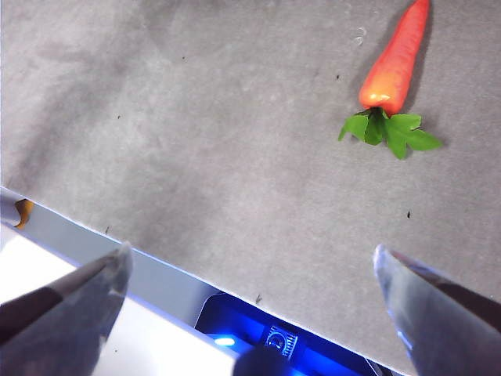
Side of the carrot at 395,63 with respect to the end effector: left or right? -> right
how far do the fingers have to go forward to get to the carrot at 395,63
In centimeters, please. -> 23.4
